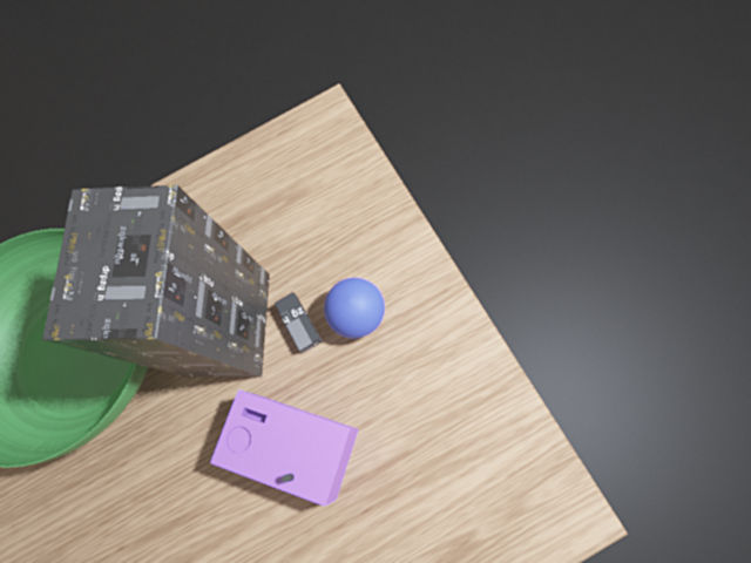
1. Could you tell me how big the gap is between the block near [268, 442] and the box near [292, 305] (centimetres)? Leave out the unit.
5.1
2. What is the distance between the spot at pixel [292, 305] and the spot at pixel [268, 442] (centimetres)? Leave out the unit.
13.0
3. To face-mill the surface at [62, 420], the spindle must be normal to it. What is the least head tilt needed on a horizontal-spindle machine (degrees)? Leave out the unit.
58
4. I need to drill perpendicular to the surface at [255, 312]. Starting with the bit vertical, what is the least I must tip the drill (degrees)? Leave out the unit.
90
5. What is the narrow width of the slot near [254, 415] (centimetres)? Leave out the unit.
0.7
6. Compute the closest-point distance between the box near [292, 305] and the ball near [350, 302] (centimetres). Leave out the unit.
1.7
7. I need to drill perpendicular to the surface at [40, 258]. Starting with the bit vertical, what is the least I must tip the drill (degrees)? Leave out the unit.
57
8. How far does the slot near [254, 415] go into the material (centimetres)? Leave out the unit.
1.4
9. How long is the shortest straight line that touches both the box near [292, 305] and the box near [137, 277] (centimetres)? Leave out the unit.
1.2
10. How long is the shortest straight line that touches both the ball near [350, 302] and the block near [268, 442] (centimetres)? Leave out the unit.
7.4
